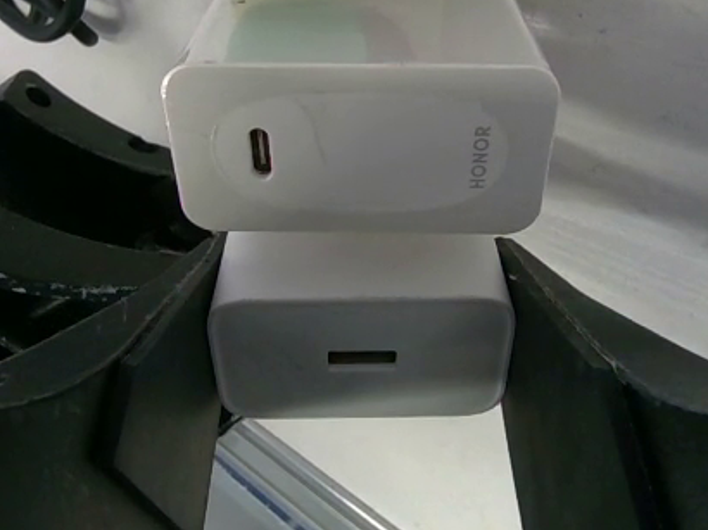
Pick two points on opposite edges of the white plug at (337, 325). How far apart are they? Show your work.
Physical size ≈ 5.2 cm
Edge pixels: (209, 325), (513, 325)
Size in the image = 513 − 209 = 304 px
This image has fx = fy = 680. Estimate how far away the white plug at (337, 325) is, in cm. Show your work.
Depth = focal length × physical size ÷ size in the image = 680 × 5.2 ÷ 304 = 11.6 cm
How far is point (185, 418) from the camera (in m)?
0.11
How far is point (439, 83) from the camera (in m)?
0.10
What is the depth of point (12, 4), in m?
0.33
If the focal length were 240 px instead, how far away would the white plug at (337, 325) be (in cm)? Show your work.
Depth = focal length × physical size ÷ size in the image = 240 × 5.2 ÷ 304 = 4.1 cm
